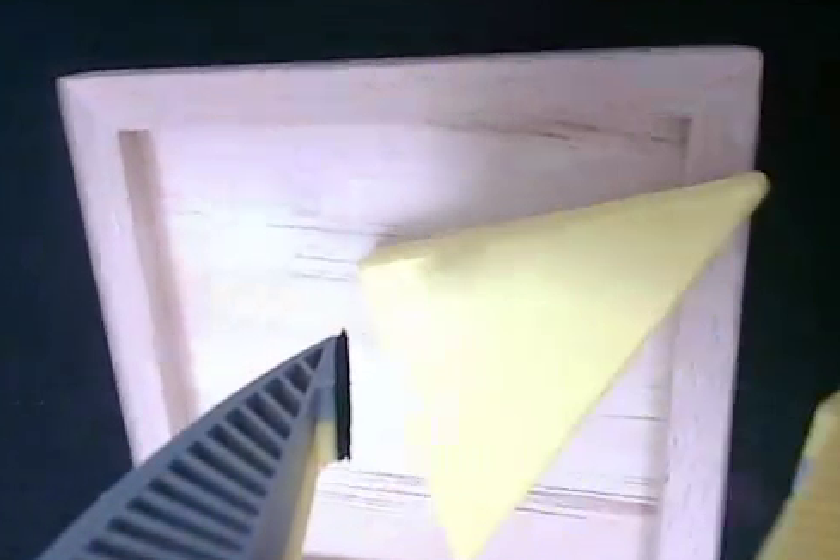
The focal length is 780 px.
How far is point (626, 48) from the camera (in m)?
0.128
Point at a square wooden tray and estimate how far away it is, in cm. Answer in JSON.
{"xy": [93, 234], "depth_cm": 16.3}
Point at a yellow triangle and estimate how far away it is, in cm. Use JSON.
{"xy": [540, 339], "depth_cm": 13.8}
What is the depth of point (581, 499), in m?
0.154
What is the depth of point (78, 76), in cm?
15.3
